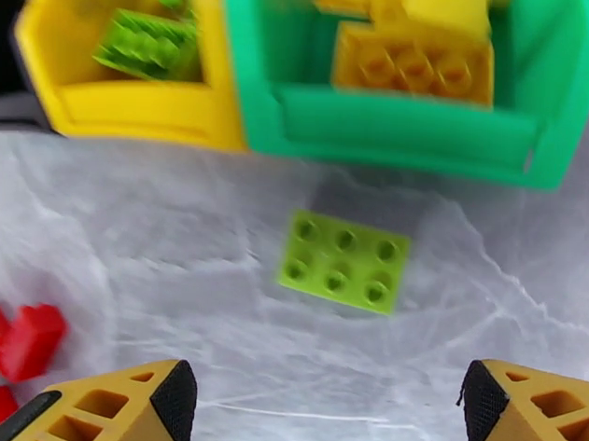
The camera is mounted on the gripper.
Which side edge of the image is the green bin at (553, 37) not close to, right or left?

Left.

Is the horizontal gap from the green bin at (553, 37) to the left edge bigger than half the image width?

Yes.

